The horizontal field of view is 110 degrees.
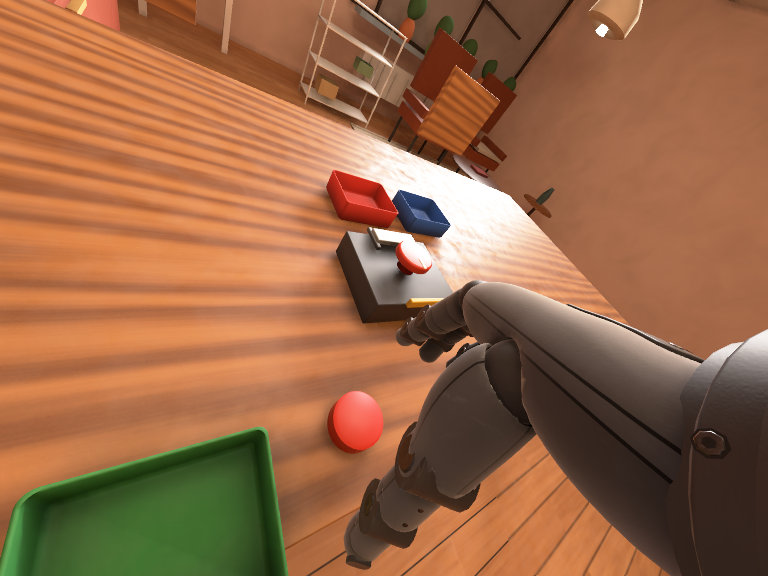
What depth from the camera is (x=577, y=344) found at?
6.3 centimetres

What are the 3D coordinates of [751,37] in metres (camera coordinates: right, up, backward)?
(3.714, 2.532, -2.747)

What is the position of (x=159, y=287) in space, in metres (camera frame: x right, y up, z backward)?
(-0.244, 0.001, -0.296)

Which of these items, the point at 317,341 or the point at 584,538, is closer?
the point at 317,341

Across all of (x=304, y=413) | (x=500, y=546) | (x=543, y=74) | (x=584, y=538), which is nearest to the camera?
(x=304, y=413)

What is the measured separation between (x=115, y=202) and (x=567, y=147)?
519.6 centimetres

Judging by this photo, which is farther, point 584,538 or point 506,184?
point 506,184

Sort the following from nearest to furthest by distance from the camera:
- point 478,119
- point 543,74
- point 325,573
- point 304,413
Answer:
point 304,413
point 325,573
point 478,119
point 543,74

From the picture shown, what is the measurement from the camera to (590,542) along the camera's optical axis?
126.3 cm

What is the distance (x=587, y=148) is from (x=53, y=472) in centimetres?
523.2

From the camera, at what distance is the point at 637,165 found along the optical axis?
3419mm

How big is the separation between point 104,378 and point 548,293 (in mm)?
1008

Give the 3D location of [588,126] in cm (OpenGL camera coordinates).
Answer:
(288.5, 227.8, -383.4)

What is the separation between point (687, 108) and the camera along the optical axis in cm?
308.8

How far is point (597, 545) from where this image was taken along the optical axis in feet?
4.174

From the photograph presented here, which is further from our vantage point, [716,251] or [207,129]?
[716,251]

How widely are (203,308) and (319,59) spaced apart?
11.349ft

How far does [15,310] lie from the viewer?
0.747ft

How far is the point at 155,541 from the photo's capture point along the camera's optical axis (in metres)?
0.188

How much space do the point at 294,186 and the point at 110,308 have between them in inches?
14.46

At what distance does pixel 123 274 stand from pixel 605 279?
469.3 centimetres

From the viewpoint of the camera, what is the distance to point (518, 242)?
3.492 feet

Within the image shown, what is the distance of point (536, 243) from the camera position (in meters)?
1.189
